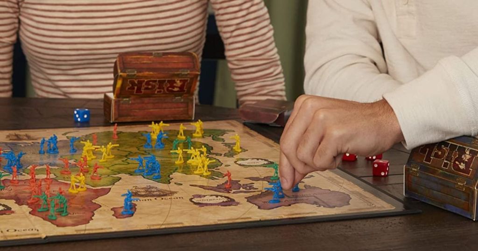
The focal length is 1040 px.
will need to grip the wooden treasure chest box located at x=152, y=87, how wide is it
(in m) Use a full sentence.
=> The breadth of the wooden treasure chest box located at x=152, y=87 is about 0.11 meters.
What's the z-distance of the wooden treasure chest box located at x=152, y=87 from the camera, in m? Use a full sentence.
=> From the viewpoint of this photo, the wooden treasure chest box located at x=152, y=87 is 1.23 meters away.
